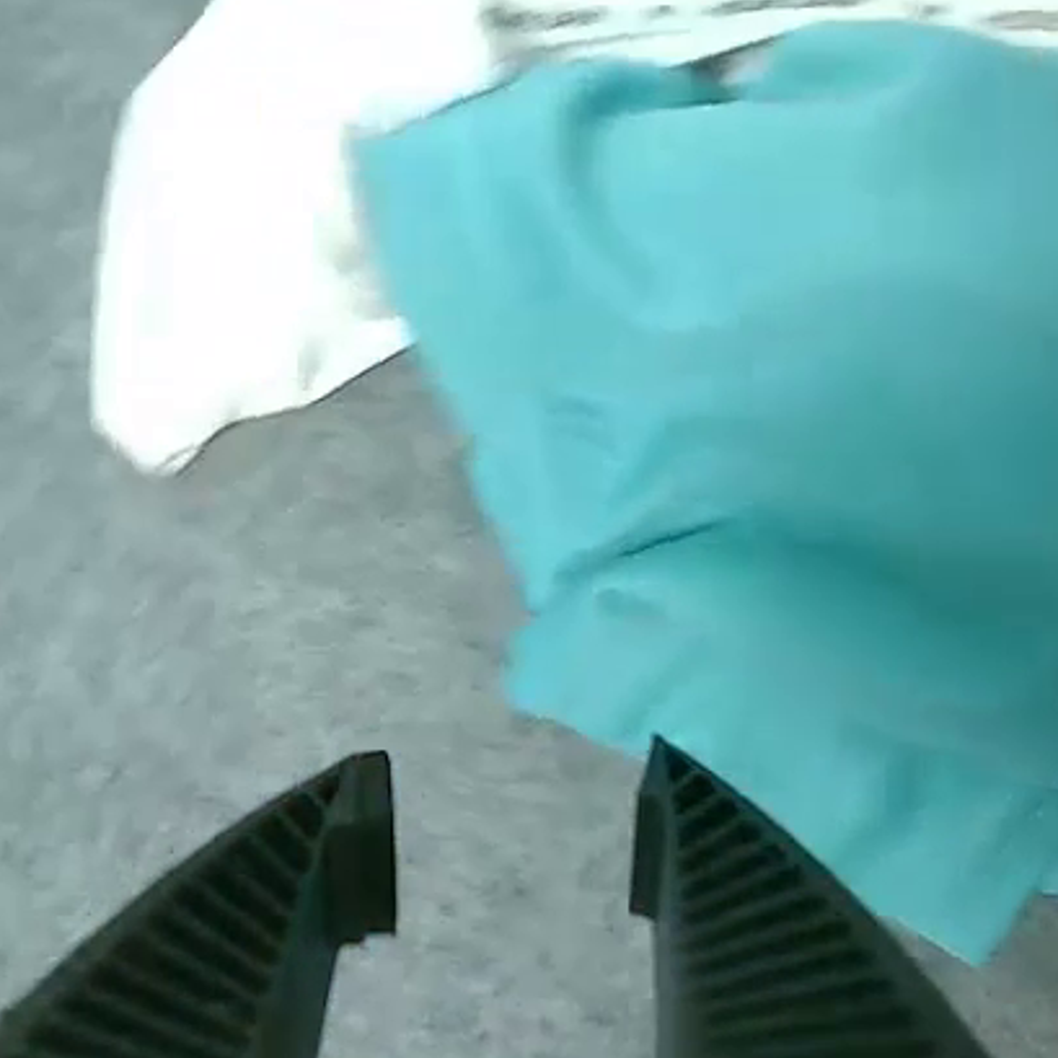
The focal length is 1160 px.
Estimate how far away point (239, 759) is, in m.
0.286
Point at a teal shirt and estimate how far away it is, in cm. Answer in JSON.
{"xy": [880, 430], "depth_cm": 19.3}
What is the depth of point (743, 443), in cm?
21.4
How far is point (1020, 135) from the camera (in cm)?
17.6
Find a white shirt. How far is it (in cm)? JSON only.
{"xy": [259, 221], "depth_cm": 24.6}
